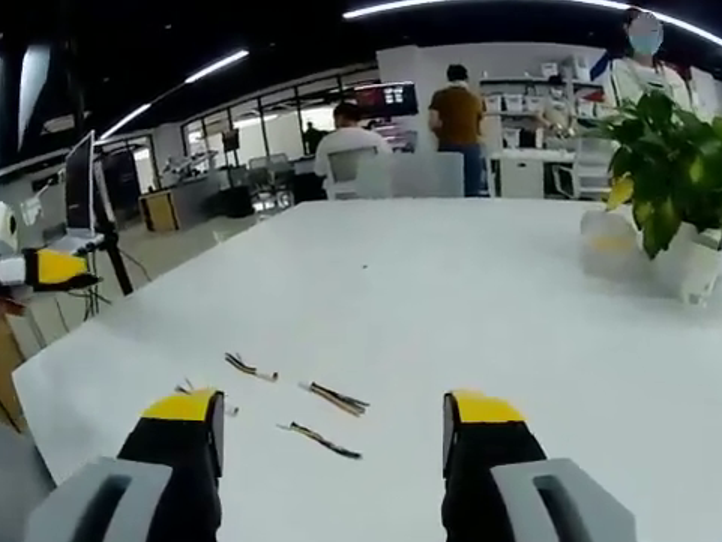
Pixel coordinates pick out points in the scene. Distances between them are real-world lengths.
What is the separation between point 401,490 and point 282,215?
1031mm

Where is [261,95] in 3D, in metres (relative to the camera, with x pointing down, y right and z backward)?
(-3.479, -1.888, -5.360)

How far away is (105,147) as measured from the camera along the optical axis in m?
4.280

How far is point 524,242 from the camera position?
62.2 cm

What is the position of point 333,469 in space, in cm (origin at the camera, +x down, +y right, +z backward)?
(16.5, -1.8, -22.7)

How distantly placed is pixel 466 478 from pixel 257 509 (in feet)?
0.687

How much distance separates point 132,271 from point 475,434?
393.2 centimetres

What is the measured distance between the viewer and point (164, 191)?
4.188 meters

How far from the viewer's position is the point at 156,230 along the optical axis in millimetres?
4540

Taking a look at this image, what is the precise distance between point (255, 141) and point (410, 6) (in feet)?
13.004

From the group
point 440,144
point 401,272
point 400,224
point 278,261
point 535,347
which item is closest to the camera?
point 535,347

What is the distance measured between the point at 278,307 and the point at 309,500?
13.10 inches

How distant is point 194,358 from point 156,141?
645.6cm

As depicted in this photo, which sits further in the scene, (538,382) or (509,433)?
(538,382)

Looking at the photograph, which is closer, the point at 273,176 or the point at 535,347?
the point at 535,347

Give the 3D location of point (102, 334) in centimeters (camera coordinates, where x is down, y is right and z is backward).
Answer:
(12.5, -47.1, -43.6)

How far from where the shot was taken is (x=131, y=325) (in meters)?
0.463

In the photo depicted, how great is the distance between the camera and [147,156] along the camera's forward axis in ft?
15.983

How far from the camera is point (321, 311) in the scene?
1.537 ft

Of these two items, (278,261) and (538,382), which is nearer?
(538,382)

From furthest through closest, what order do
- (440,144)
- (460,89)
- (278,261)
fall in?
(440,144)
(460,89)
(278,261)

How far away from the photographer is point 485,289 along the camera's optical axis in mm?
473

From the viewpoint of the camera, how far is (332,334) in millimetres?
414
